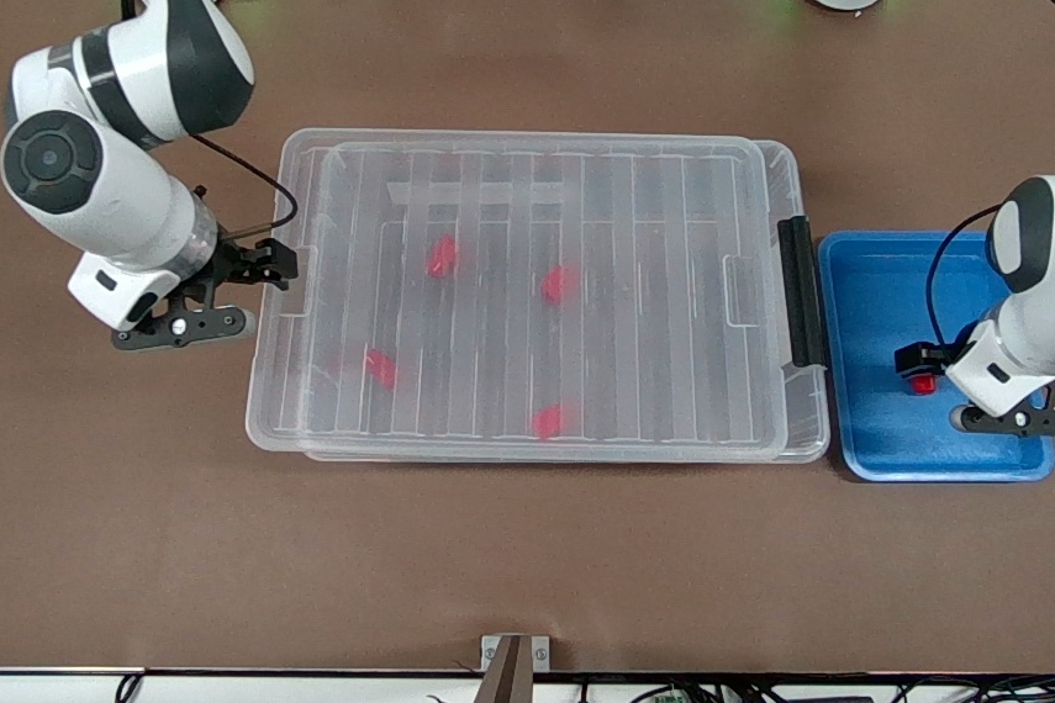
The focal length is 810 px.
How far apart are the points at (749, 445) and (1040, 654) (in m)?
0.464
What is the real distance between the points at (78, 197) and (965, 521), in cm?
104.5
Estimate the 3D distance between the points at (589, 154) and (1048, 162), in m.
0.715
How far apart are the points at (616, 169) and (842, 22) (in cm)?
55.8
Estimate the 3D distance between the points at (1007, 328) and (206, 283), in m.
0.745
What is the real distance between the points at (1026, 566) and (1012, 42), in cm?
77.9
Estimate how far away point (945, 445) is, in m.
1.046
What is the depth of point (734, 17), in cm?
129.0
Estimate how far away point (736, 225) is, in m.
0.961
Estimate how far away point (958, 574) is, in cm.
99.5
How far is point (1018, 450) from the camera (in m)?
1.041
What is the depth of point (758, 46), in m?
1.269
